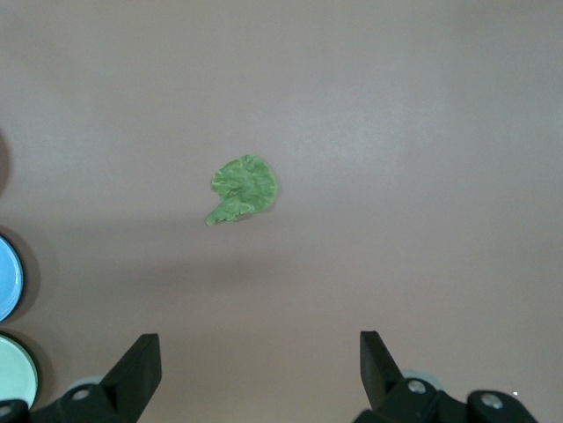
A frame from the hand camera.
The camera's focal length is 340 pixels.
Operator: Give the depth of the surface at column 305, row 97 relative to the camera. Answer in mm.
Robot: 588 millimeters
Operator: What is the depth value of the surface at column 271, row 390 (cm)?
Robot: 64.8 centimeters
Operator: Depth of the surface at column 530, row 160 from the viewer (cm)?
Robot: 59.8 centimeters
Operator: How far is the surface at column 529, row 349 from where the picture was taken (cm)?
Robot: 63.6 centimeters
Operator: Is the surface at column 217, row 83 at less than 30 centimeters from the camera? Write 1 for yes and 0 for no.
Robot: 0
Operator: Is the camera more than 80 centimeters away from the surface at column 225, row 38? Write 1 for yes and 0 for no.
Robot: 0
